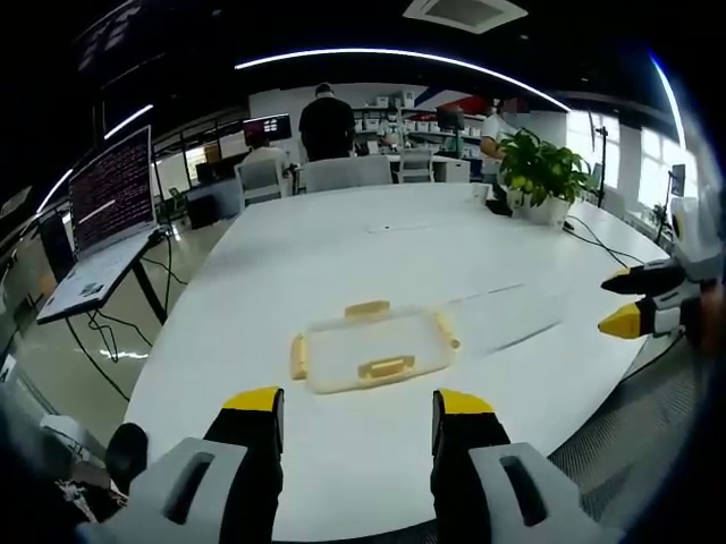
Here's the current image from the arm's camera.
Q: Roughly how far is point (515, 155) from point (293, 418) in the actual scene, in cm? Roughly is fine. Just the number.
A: 91
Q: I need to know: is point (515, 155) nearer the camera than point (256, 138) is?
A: Yes
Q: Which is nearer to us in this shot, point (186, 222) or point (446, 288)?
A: point (446, 288)
